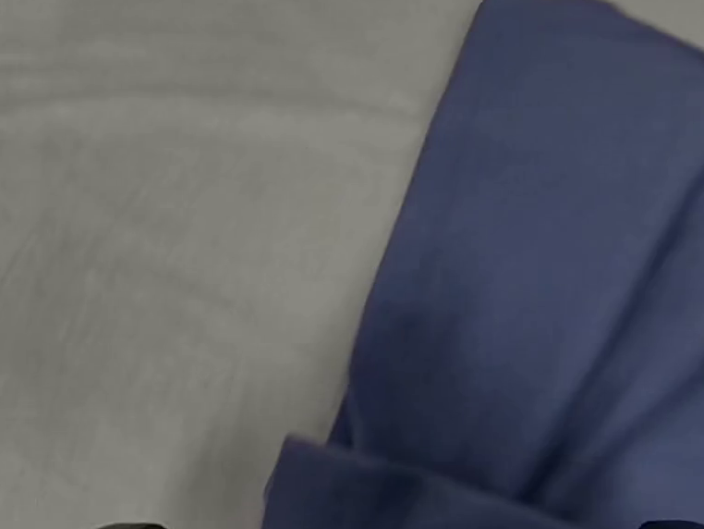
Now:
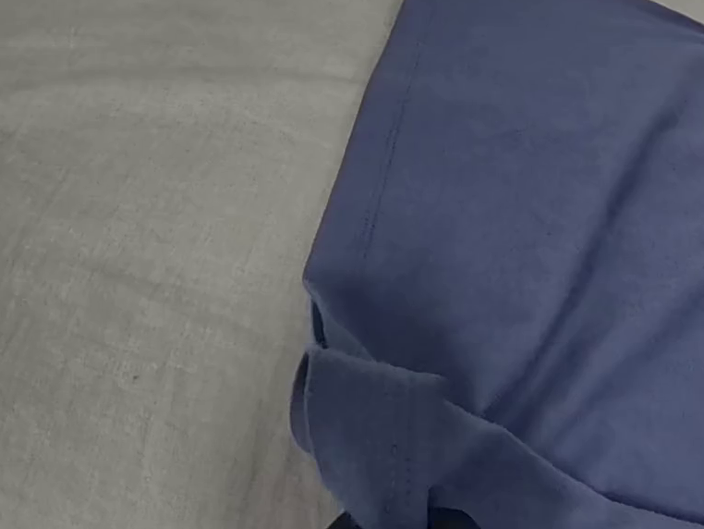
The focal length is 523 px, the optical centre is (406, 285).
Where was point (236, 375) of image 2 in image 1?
[300, 390]
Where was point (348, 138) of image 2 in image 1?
[412, 172]
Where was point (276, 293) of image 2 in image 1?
[342, 315]
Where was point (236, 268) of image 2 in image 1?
[304, 290]
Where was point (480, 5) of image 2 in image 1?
[539, 46]
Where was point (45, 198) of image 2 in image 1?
[119, 206]
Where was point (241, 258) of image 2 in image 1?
[309, 281]
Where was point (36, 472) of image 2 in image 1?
[102, 466]
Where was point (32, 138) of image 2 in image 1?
[106, 145]
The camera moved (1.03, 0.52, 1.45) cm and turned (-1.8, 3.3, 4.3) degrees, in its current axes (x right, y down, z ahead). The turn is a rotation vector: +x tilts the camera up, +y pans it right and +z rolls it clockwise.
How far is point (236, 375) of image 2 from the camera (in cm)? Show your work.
Same point in image 1: (300, 390)
Lens distortion: too large to triangulate
Depth ≈ 15.7 cm
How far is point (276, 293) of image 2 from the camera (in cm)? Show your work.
Same point in image 1: (342, 315)
Lens distortion: small
Corrected for the turn = (342, 315) rotated by (1.8, -3.3, -4.3) degrees = (313, 305)
Parallax in x = 313 - 276 = 37 px
Pixels from centre = 313 - 406 = -93 px
Depth = (focal length · move right - pixels from centre · move ahead) / parallax = (523 · 1.03 - (-93) · 1.45) / 37 = (538.69 - (-134.85)) / 37 = 673.54 / 37 = 18.2 cm
